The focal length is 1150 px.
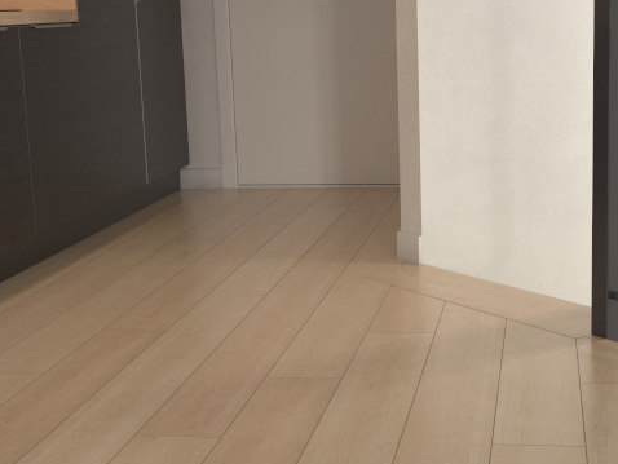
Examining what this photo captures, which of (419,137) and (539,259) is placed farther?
(539,259)

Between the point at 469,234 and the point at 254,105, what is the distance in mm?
1845

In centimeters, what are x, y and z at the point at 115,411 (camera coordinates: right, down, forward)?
(-41, 39, 250)

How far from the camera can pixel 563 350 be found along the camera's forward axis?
9.07 feet

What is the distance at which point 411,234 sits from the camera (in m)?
3.76

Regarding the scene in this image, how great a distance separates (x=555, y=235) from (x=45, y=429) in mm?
2229

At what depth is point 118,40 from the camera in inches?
181

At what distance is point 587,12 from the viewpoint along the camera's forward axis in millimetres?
4010

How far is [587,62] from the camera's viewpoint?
13.3ft

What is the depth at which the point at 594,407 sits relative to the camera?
237 centimetres

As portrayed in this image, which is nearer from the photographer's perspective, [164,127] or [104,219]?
[104,219]

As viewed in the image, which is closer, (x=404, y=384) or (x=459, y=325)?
(x=404, y=384)

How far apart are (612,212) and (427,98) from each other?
102 cm

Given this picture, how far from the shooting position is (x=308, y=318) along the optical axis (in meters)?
3.16

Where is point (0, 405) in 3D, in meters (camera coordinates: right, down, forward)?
(-0.67, 0.38, 2.57)

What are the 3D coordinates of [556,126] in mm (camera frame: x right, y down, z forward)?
(875, -375, 4001)

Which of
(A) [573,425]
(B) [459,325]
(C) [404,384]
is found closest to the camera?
(A) [573,425]

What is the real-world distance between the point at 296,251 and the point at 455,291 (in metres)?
0.82

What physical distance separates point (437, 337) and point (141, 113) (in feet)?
7.64

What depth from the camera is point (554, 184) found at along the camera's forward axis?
13.2 ft

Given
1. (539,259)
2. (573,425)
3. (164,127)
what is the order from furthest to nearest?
(164,127)
(539,259)
(573,425)

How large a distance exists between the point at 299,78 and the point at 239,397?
9.79ft

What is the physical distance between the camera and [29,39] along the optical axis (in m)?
3.82
